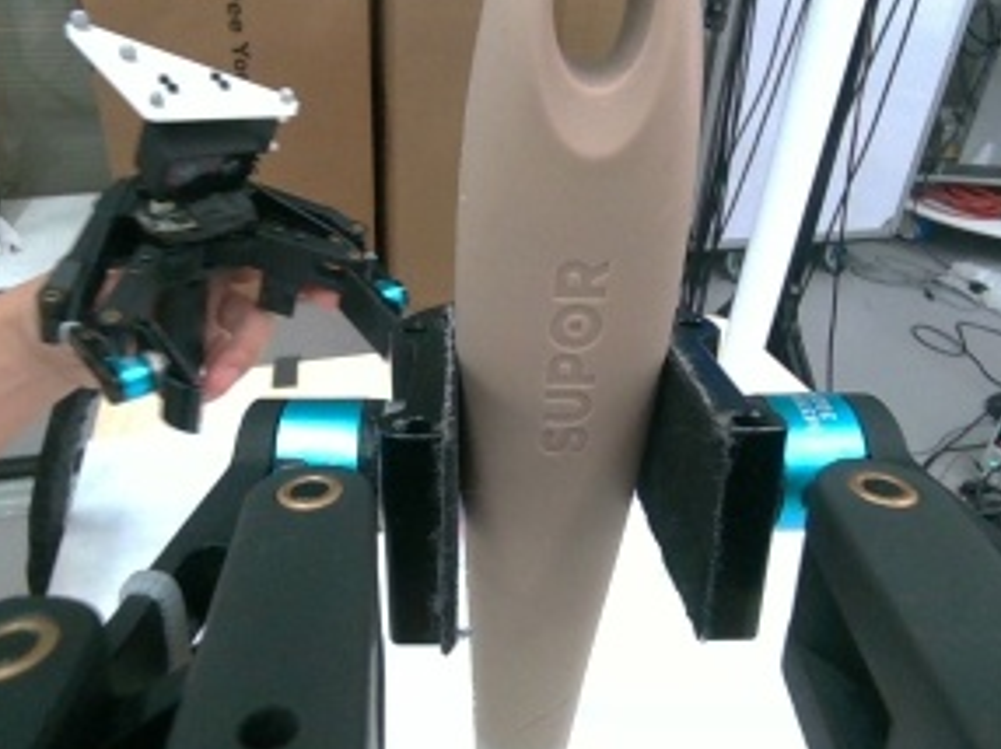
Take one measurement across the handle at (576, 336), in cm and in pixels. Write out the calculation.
Actual size ~ 2.5 cm
Opposite edges: (458, 329), (668, 343)
Size in the image = sqrt((668 - 458)**2 + (343 - 329)**2) = 210 px
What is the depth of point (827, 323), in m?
2.109
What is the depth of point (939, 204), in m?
2.576
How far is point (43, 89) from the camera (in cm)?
245.0
